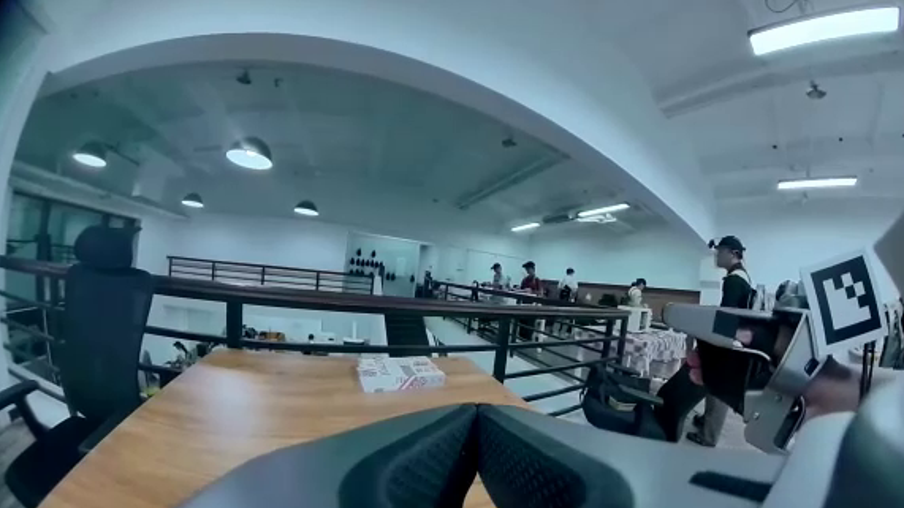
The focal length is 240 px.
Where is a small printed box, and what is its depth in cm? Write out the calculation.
Pixel: (399, 374)
Endpoints: (358, 375), (444, 375)
Size in the image = 444 - 358 = 86 px
Real size ~ 27.3 cm
Depth = focal length * real size / size in the image = 240 * 27.3 / 86 = 76.2 cm
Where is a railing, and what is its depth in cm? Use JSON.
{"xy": [288, 296], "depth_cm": 85.1}
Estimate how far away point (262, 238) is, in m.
5.845
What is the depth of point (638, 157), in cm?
253.8
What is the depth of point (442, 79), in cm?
141.0
